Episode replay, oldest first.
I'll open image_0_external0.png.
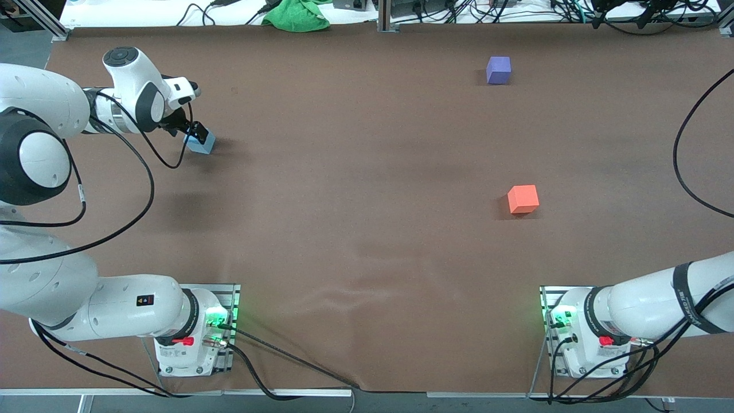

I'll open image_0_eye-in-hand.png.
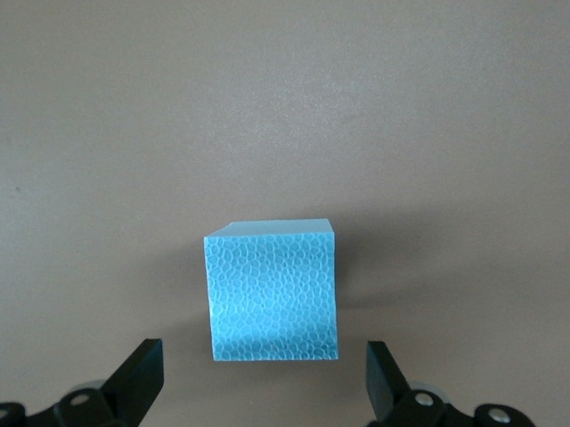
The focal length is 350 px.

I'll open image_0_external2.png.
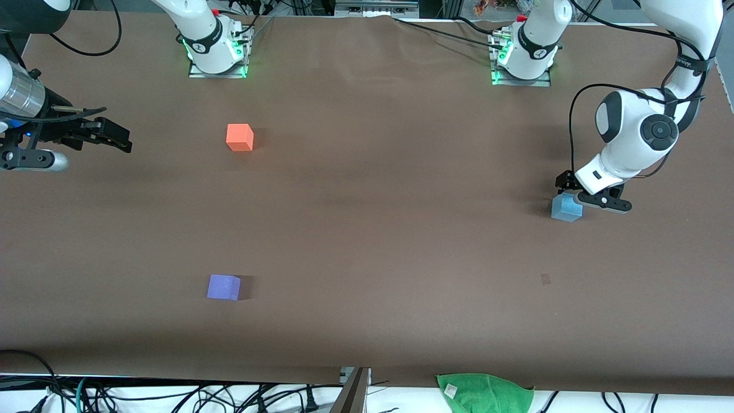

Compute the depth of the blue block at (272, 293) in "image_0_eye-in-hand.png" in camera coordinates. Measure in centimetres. About 14.9cm.
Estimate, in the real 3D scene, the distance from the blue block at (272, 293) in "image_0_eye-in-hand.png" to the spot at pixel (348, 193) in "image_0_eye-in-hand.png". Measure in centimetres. Around 8.4cm.
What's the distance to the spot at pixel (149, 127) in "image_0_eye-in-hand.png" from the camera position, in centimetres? It's roughly 20.7cm from the lens.
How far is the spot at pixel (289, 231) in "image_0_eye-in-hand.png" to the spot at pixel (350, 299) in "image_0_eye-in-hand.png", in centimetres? The distance is about 8.1cm.
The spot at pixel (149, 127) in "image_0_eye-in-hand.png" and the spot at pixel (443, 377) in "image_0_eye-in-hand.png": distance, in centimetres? About 23.9cm apart.
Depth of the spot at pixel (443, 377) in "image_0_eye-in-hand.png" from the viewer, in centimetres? 21.5cm, roughly.
